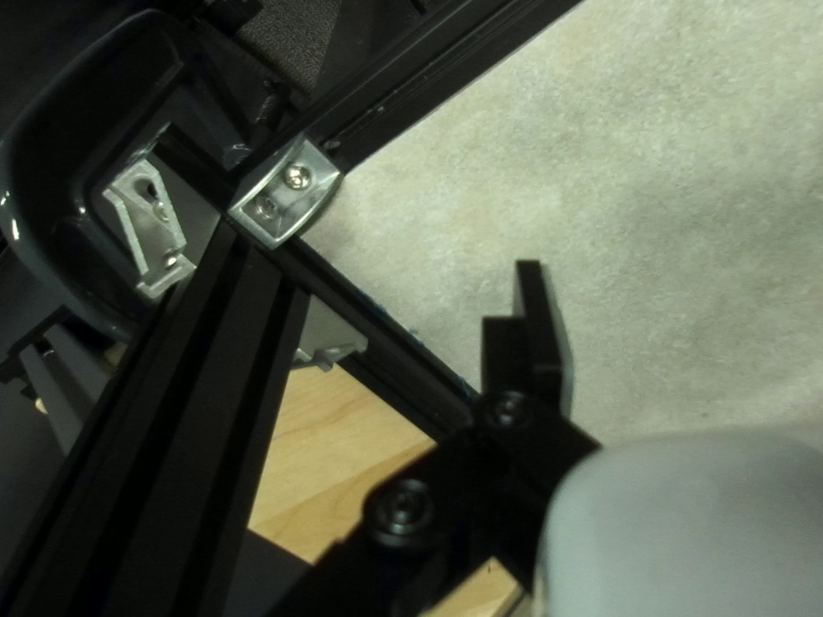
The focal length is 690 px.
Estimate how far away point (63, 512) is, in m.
0.136
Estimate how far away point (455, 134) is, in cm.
22.3
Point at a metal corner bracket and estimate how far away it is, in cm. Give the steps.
Position in the image: (288, 191)
Opposite edges: (247, 230), (324, 153)
Size in the image = √((324 - 247)² + (230 - 153)²) = 109 px
True size ≈ 3.5 cm
Distance from the camera = focal length × true size / size in the image = 690 × 3.5 / 109 = 22.2 cm
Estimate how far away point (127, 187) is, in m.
0.207
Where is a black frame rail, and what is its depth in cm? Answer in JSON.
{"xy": [454, 45], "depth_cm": 20.7}
